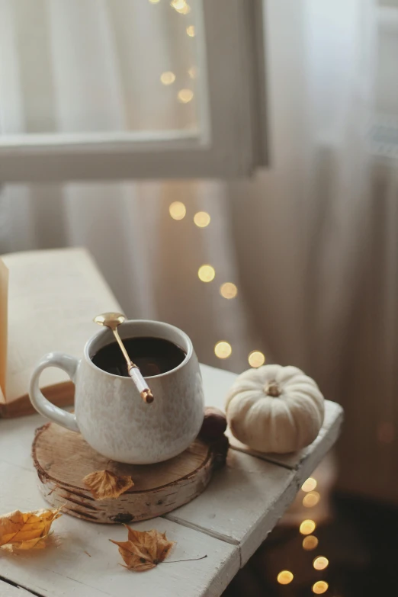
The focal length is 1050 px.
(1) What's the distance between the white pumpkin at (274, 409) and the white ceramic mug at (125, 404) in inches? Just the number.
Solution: 5.4
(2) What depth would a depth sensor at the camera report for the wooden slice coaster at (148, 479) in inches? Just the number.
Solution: 32.6
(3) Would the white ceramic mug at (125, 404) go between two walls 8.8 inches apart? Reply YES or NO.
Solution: YES
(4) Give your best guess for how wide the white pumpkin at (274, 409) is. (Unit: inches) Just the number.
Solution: 3.2
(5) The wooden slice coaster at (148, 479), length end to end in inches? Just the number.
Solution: 5.4
